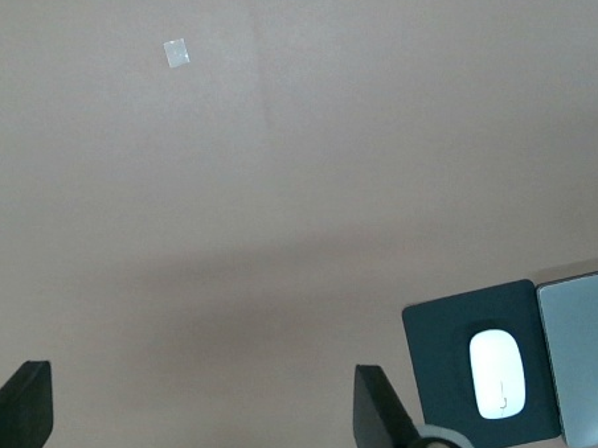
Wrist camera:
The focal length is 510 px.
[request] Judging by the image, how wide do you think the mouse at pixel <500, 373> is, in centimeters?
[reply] 5.9 cm.
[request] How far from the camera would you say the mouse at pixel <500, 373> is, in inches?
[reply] 24.2 in.
